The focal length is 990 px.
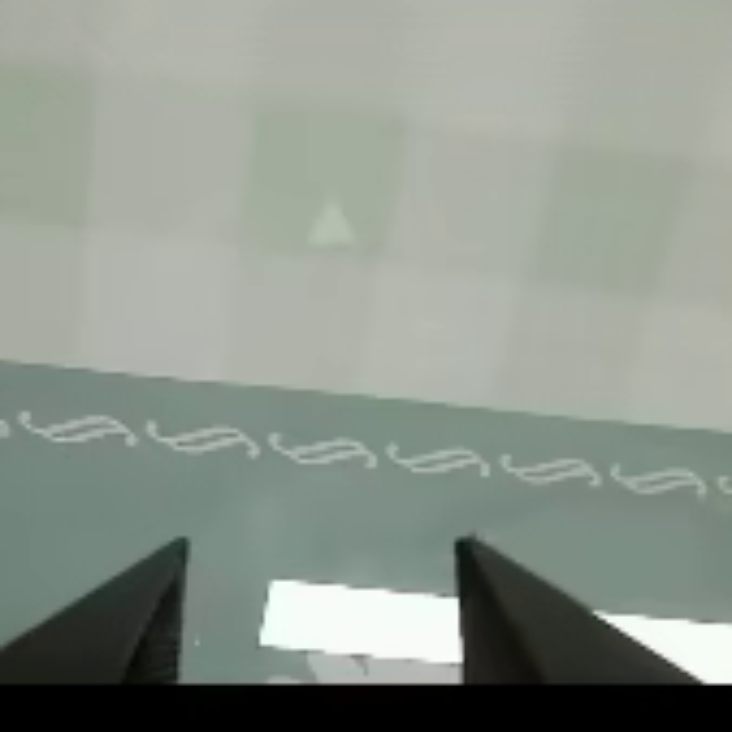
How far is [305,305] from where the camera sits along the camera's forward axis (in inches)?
11.56

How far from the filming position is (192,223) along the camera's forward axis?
0.908ft

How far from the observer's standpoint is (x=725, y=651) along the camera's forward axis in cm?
38.3

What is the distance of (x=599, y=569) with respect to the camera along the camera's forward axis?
1.170ft

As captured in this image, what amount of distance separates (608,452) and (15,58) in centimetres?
21.9

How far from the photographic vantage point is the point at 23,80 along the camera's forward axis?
25.3 cm

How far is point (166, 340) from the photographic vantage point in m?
0.291

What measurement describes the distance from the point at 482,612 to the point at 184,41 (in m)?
0.165

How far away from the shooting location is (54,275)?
0.904ft

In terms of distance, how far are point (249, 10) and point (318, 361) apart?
0.338 ft

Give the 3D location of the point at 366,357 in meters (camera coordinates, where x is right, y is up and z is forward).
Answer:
(0.000, 0.003, 0.305)

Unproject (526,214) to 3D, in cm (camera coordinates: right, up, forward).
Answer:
(4.7, 4.4, 29.3)

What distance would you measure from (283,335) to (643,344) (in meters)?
0.114

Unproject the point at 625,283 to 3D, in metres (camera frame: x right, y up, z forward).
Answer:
(0.079, 0.025, 0.309)

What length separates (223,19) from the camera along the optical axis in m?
0.255

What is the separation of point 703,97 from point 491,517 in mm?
147

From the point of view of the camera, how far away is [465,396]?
31.7 cm

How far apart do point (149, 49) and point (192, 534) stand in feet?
0.499
